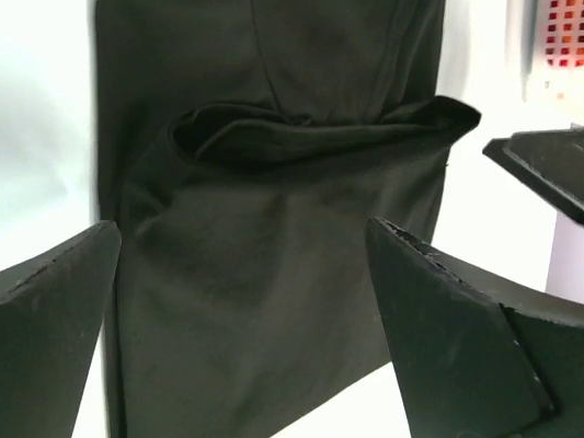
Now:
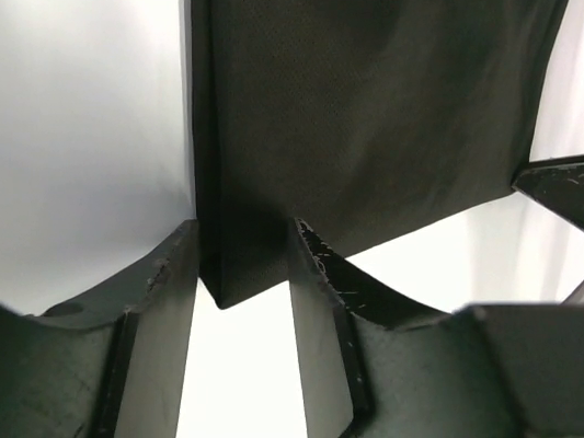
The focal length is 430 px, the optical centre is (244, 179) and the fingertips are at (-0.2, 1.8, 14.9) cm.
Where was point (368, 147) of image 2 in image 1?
[257, 368]
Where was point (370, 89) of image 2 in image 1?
[254, 334]
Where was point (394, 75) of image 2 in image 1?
[276, 314]
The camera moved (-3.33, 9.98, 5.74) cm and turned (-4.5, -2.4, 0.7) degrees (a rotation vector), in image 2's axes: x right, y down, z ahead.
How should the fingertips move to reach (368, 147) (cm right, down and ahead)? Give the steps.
Match in image 1: (257, 368)
Lens distortion: small
Corrected for the turn = (257, 368) rotated by (4.5, 2.4, -0.7) degrees = (276, 329)
Parallax in y = 329 − 147 = 182 px
Pixels from centre = 329 − 179 = 150 px
Depth = (focal length × move down − pixels from centre × move ahead) ÷ parallax = (430 × 9.98 − 150 × 5.74) ÷ 182 = (4291.4 − 861) ÷ 182 = 3430.4 ÷ 182 = 18.8 cm
Right of the camera = (x − centre x) × depth ÷ focal length = (368 − 244) × 18.8 ÷ 430 = 5.4 cm
Down from the camera = (y − centre y) × depth ÷ focal length = (147 − 179) × 18.8 ÷ 430 = -1.4 cm
From the fingertips = (right, down, depth) − fingertips = (5.4, -1.4, 18.8) − (-0.2, 1.8, 14.9) = (5.6, -3.2, 3.9) cm
Between the fingers? no
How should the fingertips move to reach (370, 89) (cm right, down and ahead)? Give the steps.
Match in image 1: (254, 334)
Lens distortion: small
Corrected for the turn = (254, 334) rotated by (4.5, 2.4, -0.7) degrees = (273, 297)
Parallax in y = 297 − 89 = 208 px
Pixels from centre = 297 − 179 = 118 px
Depth = (focal length × move down − pixels from centre × move ahead) ÷ parallax = (430 × 9.98 − 118 × 5.74) ÷ 208 = (4291.4 − 677.32) ÷ 208 = 3614.08 ÷ 208 = 17.4 cm
Right of the camera = (x − centre x) × depth ÷ focal length = (370 − 244) × 17.4 ÷ 430 = 5.1 cm
Down from the camera = (y − centre y) × depth ÷ focal length = (89 − 179) × 17.4 ÷ 430 = -3.6 cm
From the fingertips = (right, down, depth) − fingertips = (5.1, -3.6, 17.4) − (-0.2, 1.8, 14.9) = (5.3, -5.4, 2.5) cm
Between the fingers? no
